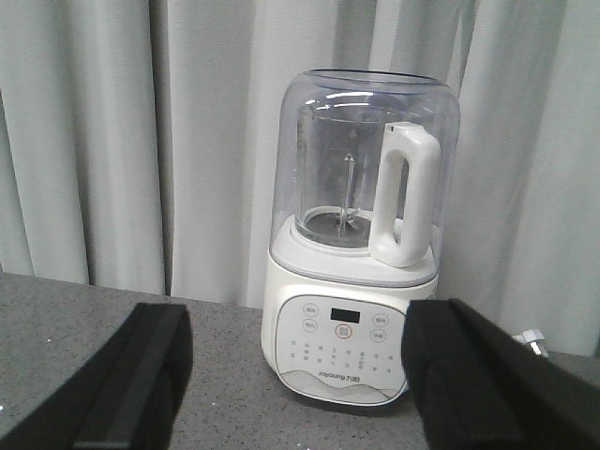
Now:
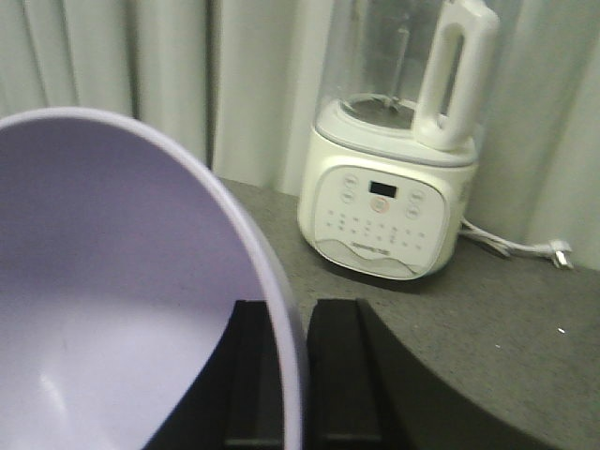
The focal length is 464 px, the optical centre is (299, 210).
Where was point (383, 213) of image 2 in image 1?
[348, 339]
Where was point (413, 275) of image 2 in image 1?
[387, 399]
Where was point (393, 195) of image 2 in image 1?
[356, 320]
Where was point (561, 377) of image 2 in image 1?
out of view
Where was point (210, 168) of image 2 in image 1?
[169, 284]
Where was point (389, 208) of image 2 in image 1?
[354, 334]
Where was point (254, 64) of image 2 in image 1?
[206, 181]
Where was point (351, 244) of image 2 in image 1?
[318, 373]
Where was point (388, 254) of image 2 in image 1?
[358, 380]
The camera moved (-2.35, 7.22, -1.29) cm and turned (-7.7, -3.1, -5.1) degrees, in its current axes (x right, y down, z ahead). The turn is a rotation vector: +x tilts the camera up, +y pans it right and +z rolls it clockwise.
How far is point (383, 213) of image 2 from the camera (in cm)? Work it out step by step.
Same point in image 1: (348, 339)
Lens distortion: small
With the camera's turn undone = (348, 339) rotated by (7.7, 3.1, 5.1) degrees = (363, 279)
Parallax in y = 279 − 213 = 66 px
Pixels from centre = 279 − 210 = 69 px
Depth = (focal length × move down − pixels from centre × move ahead) ÷ parallax = (464 × 7.22 − 69 × (-1.29)) ÷ 66 = (3350.08 − (-89.01)) ÷ 66 = 3439.09 ÷ 66 = 52.1 cm
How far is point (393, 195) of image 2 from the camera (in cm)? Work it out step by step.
Same point in image 1: (356, 320)
Lens distortion: small
With the camera's turn undone = (356, 320) rotated by (7.7, 3.1, 5.1) degrees = (373, 262)
Parallax in y = 262 − 195 = 67 px
Pixels from centre = 262 − 210 = 52 px
Depth = (focal length × move down − pixels from centre × move ahead) ÷ parallax = (464 × 7.22 − 52 × (-1.29)) ÷ 67 = (3350.08 − (-67.08)) ÷ 67 = 3417.16 ÷ 67 = 51.0 cm
